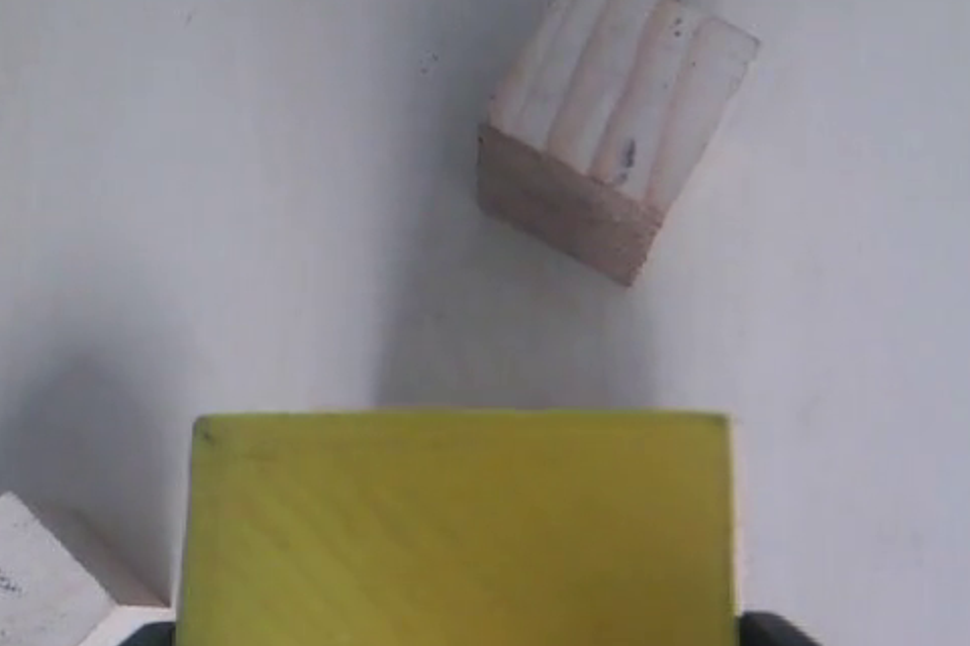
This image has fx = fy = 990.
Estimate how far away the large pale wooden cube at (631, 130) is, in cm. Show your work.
True size ~ 4.9 cm
Opposite edges: (514, 68), (696, 164)
Apparent size = sqrt((696 - 514)**2 + (164 - 68)**2) = 206 px
Depth = focal length * true size / apparent size = 990 * 4.9 / 206 = 23.5 cm
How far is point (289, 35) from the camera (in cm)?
29.6
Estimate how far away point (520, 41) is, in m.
0.29
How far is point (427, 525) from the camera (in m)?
0.10
